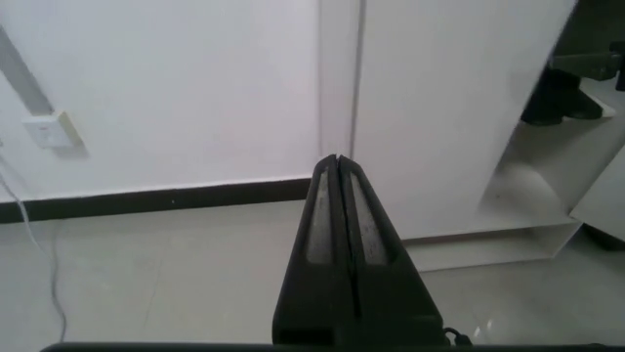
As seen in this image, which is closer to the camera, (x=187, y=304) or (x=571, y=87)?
(x=571, y=87)

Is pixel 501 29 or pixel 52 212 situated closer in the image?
pixel 501 29

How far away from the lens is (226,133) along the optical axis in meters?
0.582

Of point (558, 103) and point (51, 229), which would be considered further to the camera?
point (51, 229)

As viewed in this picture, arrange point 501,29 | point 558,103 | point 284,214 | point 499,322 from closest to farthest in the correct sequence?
point 501,29, point 558,103, point 499,322, point 284,214

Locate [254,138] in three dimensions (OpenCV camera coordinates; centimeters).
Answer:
(-10.6, -7.6, 59.5)

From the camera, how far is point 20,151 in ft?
1.806

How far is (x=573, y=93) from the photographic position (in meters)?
0.430

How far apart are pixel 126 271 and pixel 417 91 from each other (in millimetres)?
576

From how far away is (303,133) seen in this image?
60.1cm

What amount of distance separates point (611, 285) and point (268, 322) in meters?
0.637

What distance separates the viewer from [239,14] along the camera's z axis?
1.540ft

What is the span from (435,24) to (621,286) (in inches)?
25.27

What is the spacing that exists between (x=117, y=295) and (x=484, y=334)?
2.065 ft

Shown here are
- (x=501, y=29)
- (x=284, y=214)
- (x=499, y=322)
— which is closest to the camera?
(x=501, y=29)

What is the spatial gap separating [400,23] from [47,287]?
0.696m

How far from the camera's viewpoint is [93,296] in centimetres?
54.9

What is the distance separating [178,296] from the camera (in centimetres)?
55.1

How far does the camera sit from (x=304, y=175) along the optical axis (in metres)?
0.661

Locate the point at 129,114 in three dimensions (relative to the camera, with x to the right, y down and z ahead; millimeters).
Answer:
(-308, -109, 538)

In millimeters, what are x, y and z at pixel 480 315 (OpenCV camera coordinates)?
(293, 235, 543)

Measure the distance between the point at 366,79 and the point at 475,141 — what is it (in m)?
0.175

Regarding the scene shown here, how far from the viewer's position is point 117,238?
0.625 meters
